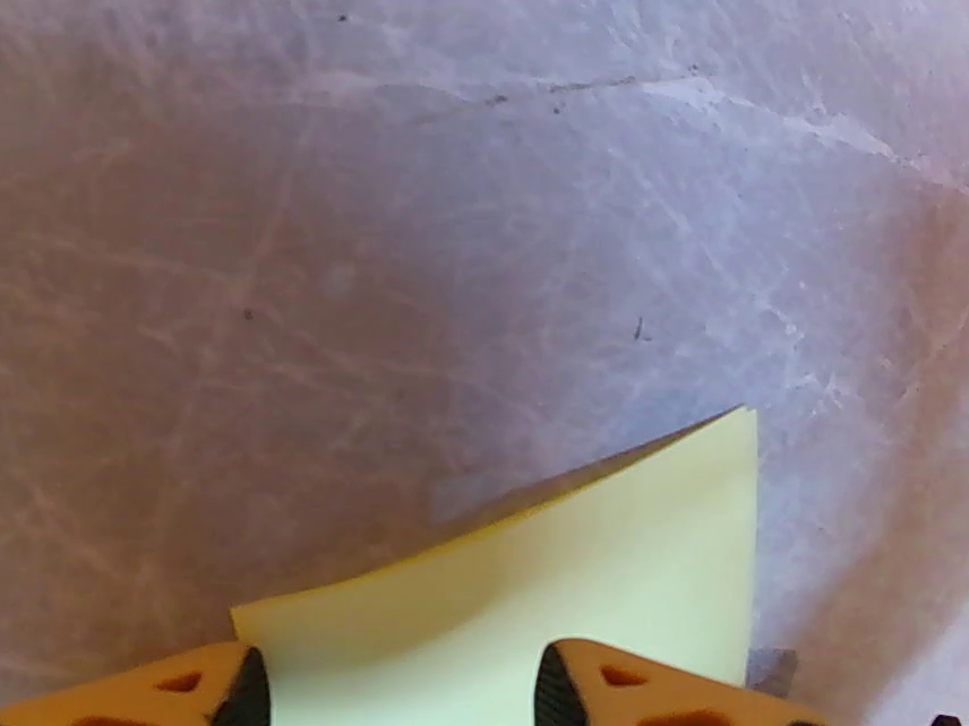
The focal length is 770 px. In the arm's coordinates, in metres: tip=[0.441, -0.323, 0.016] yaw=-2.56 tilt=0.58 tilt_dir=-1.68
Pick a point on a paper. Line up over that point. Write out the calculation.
Paper: at (404, 673)
Going straight down, the gripper lands at: (323, 621)
Error right in the picture ≈ 0.013 m
Error up in the picture ≈ -0.012 m
Picture right, in the arm's axes = (cos(yaw), sin(yaw)) = (cos(-2.56), sin(-2.56)) = (-0.836, -0.549)
Picture up, in the arm's axes = (-sin(yaw), cos(yaw)) = (0.549, -0.836)
Move = error right * picture right + error up * picture up = 0.013 * (-0.836, -0.549) + (-0.012) * (0.549, -0.836) = (-0.017, 0.003) m
Target = tip + move = (0.441, -0.323) + (-0.017, 0.003) = (0.424, -0.320) m
Distance to move = sqrt((-0.017)^2 + 0.003^2) = 0.017 m
Lined up before moving (within 0.02 m)? 0.017 < 0.02, so yes
